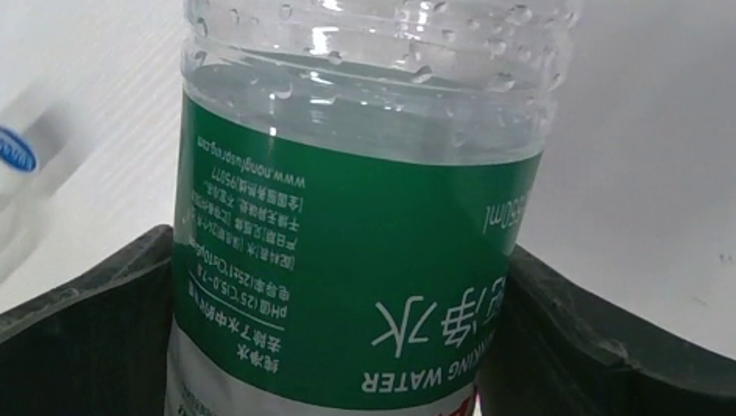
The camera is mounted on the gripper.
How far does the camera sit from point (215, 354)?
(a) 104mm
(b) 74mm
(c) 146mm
(a)
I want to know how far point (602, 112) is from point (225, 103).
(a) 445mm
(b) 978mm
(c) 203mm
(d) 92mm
(c)
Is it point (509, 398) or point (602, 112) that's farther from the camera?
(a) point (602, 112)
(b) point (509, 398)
(a)
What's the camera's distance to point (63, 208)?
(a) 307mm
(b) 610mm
(a)
